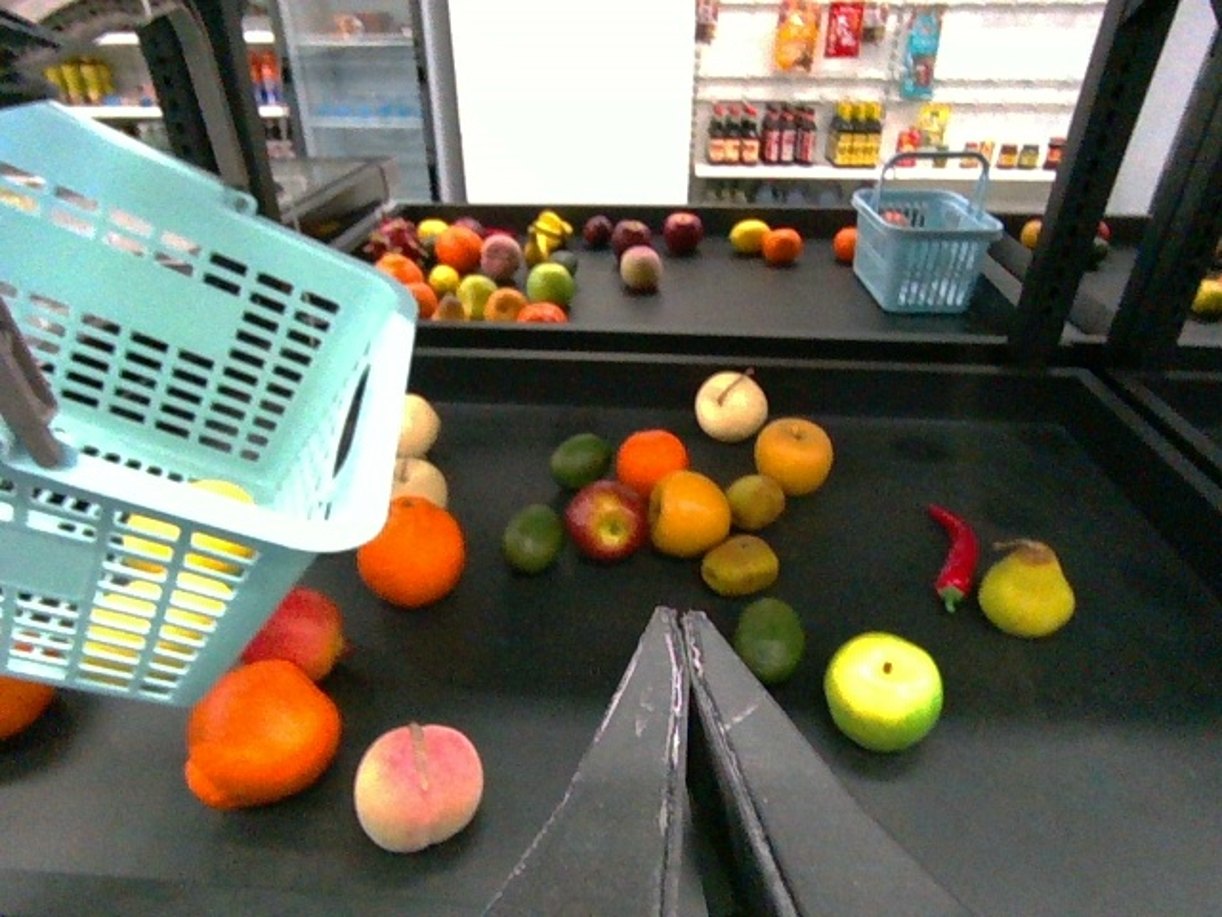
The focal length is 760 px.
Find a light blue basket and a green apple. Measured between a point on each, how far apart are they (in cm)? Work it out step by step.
Light blue basket: at (205, 342), depth ≈ 53.6 cm
Green apple: at (881, 679), depth ≈ 55.7 cm
Gap across the image ≈ 54.4 cm
Depth gap = 55.7 - 53.6 = 2.1 cm
Distance = √(gap across the image² + depth gap²) = √(54.4² + 2.1²) = 54.4 cm
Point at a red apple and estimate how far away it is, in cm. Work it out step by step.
Pixel: (604, 514)
Opposite edges: (566, 520), (646, 520)
Size in pixels = 646 - 566 = 80 px
True size ≈ 7.9 cm
Depth = focal length · true size / size in pixels = 760 · 7.9 / 80 = 75.0 cm
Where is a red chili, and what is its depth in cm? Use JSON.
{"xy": [957, 574], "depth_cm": 72.8}
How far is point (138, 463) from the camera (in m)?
0.55
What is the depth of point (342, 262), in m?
0.52
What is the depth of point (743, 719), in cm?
7.6
